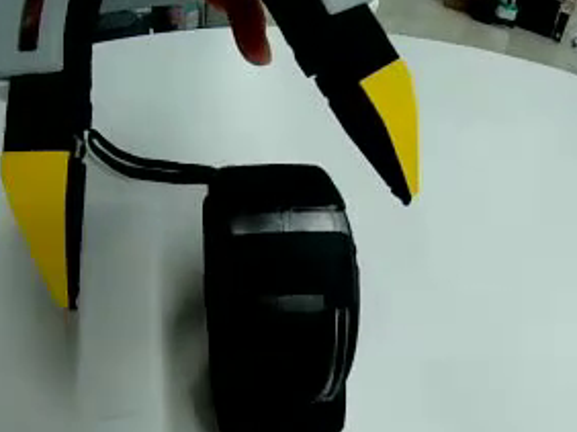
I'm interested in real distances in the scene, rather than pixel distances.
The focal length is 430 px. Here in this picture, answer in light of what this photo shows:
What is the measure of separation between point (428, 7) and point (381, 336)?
416.2 cm

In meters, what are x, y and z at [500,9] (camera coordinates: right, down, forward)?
(2.045, -2.130, 3.565)

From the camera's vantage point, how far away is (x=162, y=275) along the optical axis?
206 mm

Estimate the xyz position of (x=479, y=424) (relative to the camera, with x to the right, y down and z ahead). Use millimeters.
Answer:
(85, 86, 159)

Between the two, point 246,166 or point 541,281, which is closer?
point 246,166

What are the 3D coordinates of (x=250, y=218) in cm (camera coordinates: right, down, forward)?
(-1.0, 0.0, 11.9)

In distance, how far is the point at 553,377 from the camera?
0.588 feet

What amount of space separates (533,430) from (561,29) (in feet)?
17.482

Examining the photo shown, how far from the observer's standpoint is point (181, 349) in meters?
0.177

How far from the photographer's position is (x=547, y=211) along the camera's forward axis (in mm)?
282

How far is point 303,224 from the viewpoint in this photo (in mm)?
118

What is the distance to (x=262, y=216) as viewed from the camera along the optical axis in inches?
4.70

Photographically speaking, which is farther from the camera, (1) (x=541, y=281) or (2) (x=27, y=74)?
(1) (x=541, y=281)

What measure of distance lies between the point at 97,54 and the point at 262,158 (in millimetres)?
284

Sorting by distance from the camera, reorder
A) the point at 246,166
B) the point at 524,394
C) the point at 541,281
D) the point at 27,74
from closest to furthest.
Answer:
the point at 27,74 → the point at 246,166 → the point at 524,394 → the point at 541,281

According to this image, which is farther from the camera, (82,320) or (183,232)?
(183,232)

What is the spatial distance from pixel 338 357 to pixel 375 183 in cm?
17.8

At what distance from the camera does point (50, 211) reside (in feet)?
0.362

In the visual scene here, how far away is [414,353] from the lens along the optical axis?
0.185 metres

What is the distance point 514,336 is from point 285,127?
0.210m

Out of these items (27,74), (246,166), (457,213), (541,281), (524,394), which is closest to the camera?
(27,74)

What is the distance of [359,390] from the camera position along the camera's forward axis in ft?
0.554

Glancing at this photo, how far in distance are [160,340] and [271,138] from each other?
6.84 inches
